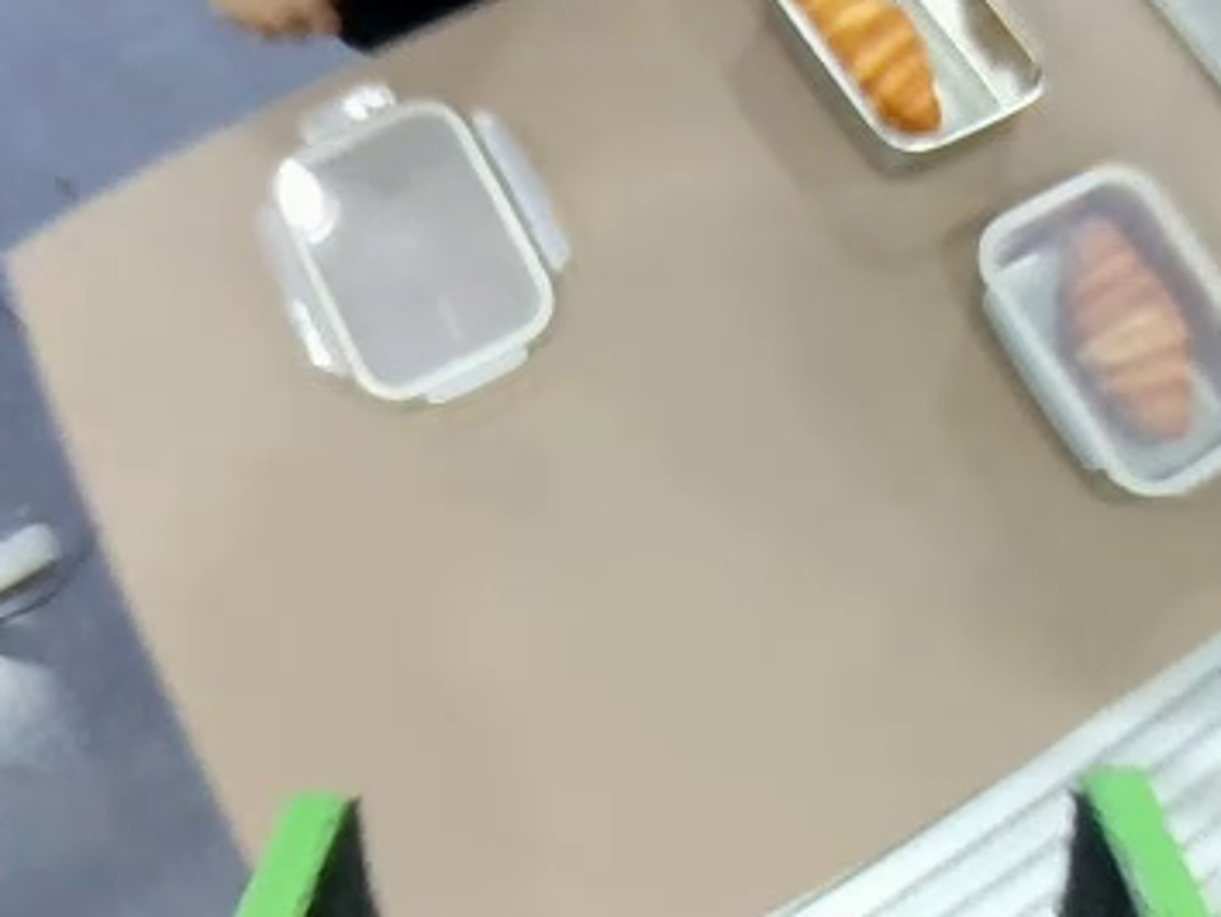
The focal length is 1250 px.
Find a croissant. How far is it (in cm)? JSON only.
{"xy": [864, 25], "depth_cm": 76.1}
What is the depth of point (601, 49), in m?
0.80
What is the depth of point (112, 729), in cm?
153.6
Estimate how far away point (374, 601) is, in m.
0.69
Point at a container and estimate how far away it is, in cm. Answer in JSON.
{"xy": [1033, 239], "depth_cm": 74.7}
